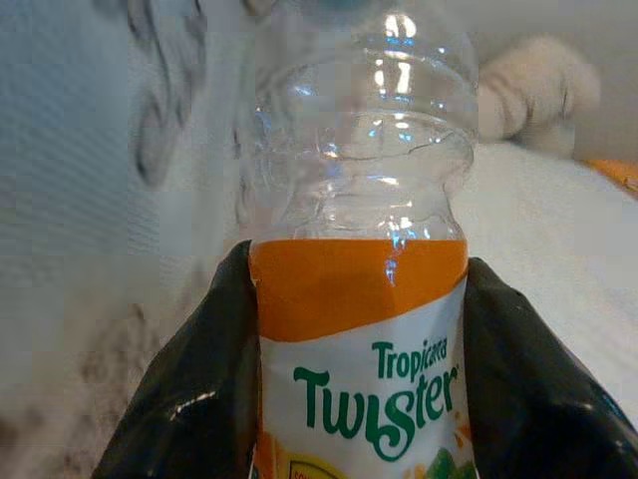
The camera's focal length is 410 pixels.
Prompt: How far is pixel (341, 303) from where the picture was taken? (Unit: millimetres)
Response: Around 72mm.

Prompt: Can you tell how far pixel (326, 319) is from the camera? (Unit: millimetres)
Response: About 72mm.

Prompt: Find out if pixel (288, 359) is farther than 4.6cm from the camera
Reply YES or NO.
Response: YES

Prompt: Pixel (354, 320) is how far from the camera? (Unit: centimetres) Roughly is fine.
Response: Looks like 7cm.

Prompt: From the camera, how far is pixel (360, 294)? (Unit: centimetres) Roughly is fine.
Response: That's 7cm.

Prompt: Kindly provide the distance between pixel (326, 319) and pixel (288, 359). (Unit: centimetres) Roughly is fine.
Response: roughly 1cm

